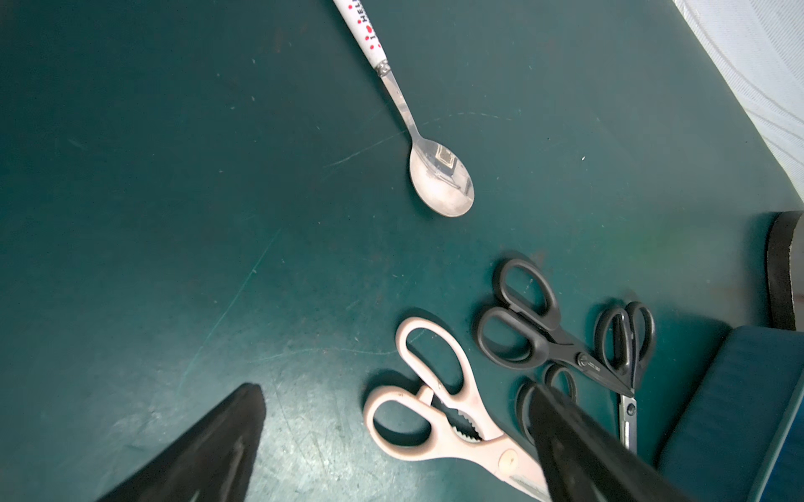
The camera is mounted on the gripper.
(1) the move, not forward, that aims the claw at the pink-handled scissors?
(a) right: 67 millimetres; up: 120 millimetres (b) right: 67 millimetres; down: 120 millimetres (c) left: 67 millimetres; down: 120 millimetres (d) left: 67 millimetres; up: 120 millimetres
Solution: (b)
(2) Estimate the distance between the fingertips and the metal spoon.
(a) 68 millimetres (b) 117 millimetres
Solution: (b)
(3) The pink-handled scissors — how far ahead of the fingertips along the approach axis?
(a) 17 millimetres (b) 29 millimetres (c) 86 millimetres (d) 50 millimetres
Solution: (d)
